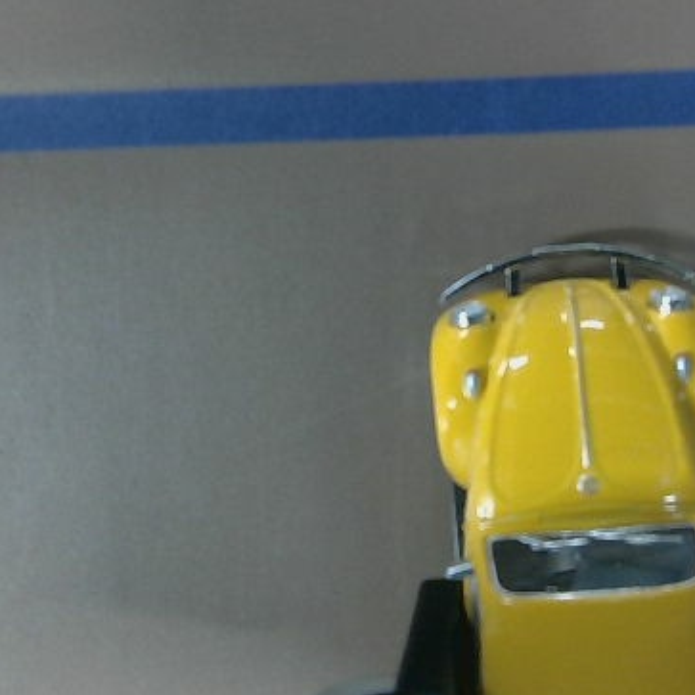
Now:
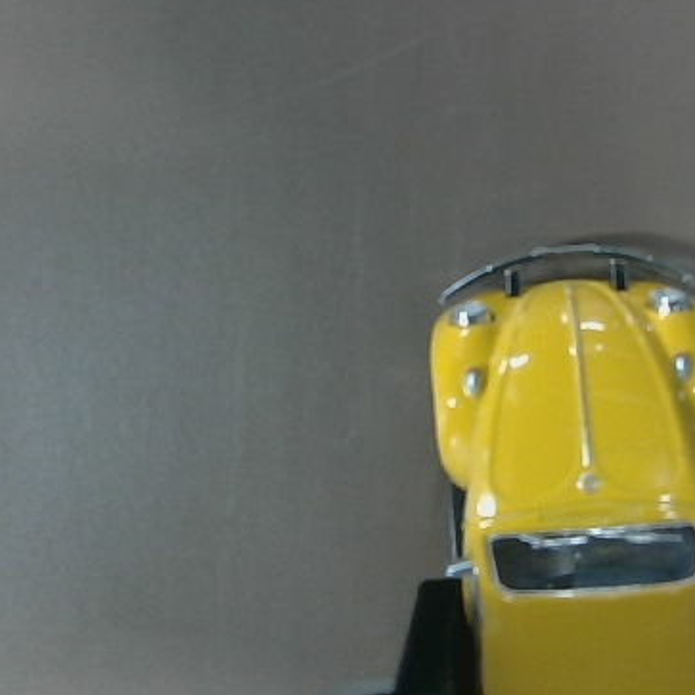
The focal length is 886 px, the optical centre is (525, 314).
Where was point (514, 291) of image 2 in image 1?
moved
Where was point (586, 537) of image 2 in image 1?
moved
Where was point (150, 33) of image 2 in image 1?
[193, 350]
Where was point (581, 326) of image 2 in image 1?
moved
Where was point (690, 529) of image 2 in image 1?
moved
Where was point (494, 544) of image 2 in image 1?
moved
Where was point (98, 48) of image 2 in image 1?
[144, 367]
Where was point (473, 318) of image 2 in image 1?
moved
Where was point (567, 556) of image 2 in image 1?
moved
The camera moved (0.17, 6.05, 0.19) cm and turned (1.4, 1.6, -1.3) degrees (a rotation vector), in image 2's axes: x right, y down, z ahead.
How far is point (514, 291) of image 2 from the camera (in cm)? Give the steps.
Same point in image 1: it moved, so can't triangulate
Depth by eye ≈ 15.9 cm
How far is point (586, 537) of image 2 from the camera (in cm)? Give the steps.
Same point in image 1: it moved, so can't triangulate
Depth by eye ≈ 12.8 cm
